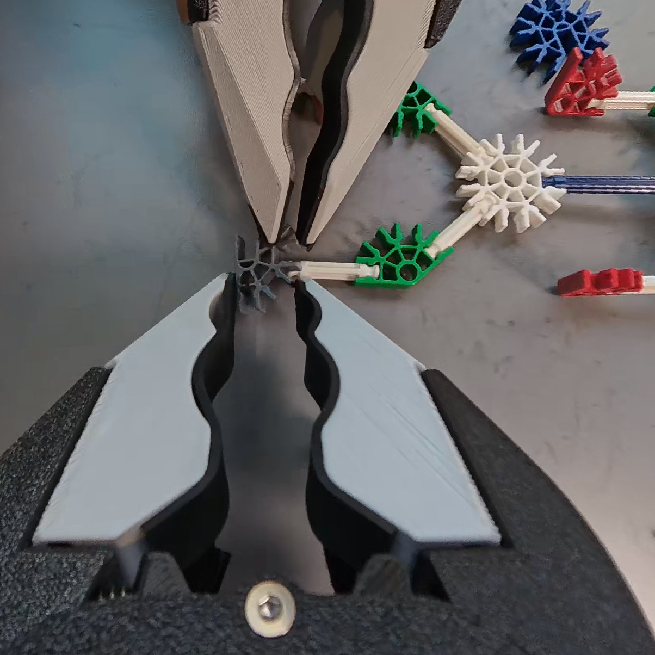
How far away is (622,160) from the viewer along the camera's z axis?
194mm

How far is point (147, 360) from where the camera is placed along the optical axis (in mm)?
93

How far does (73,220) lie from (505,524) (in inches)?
6.34

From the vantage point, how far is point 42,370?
5.51 inches

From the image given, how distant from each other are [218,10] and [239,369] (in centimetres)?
10.4

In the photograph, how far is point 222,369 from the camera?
0.351 feet

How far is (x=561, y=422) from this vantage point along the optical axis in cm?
17.0

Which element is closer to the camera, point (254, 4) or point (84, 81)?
point (254, 4)

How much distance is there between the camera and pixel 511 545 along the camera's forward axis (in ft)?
0.220

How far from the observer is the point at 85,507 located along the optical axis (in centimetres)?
6.2

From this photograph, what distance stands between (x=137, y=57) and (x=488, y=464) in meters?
0.188

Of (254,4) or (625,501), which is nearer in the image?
(254,4)

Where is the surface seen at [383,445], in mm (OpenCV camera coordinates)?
(9, 21, 80)

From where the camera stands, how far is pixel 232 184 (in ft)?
0.538

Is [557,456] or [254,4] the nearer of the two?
[254,4]

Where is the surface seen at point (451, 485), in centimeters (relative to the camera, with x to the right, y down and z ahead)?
(1.9, 2.6, 7.4)

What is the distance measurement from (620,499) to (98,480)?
0.573 feet
